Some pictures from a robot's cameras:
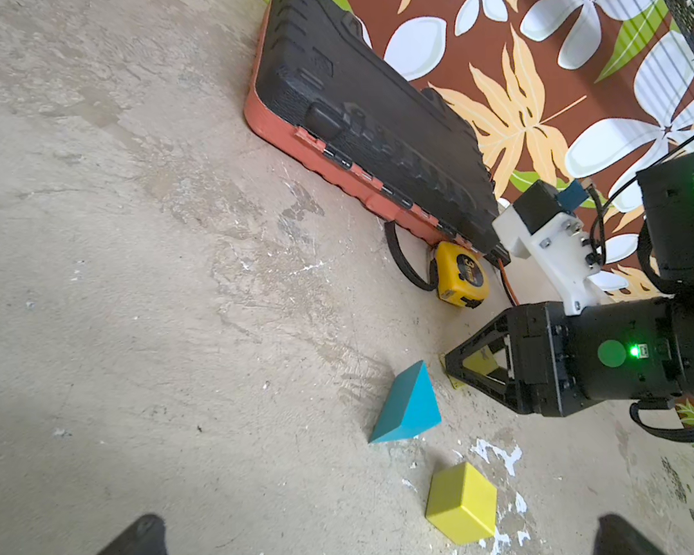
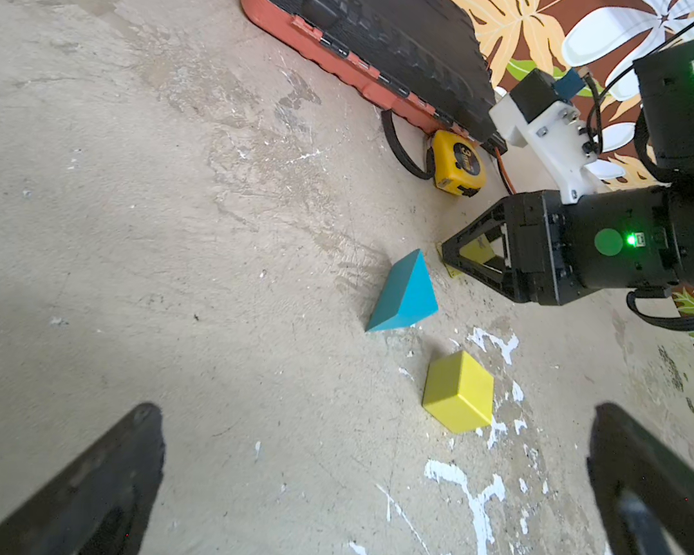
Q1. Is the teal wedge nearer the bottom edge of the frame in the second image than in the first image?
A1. no

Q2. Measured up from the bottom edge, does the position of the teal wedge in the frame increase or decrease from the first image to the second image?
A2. increase

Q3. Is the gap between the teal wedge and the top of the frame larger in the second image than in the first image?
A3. no

